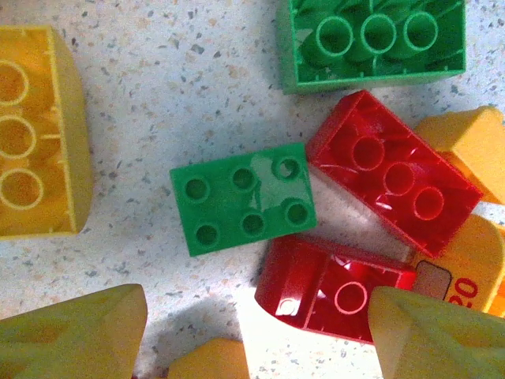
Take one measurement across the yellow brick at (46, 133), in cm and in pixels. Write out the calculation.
True size ≈ 6.3 cm
Endpoints: (46, 25), (46, 234)
Size in the image = 234 - 25 = 209 px
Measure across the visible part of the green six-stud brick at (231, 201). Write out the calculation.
True size ≈ 4.7 cm
Endpoints: (179, 213), (310, 183)
Size in the image = sqrt((310 - 179)^2 + (213 - 183)^2) = 134 px
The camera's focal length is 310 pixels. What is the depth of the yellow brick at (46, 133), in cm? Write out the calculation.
Depth = focal length * true size / size in the image = 310 * 6.3 / 209 = 9.3 cm
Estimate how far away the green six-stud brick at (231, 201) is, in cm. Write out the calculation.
Depth = focal length * true size / size in the image = 310 * 4.7 / 134 = 10.9 cm
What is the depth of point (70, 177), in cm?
9.5
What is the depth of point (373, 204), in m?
0.12
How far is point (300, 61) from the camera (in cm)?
11.5
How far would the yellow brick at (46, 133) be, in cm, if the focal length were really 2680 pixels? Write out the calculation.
Depth = focal length * true size / size in the image = 2680 * 6.3 / 209 = 80.8 cm
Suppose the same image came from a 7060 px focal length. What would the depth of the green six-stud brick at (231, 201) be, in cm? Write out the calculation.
Depth = focal length * true size / size in the image = 7060 * 4.7 / 134 = 247.6 cm
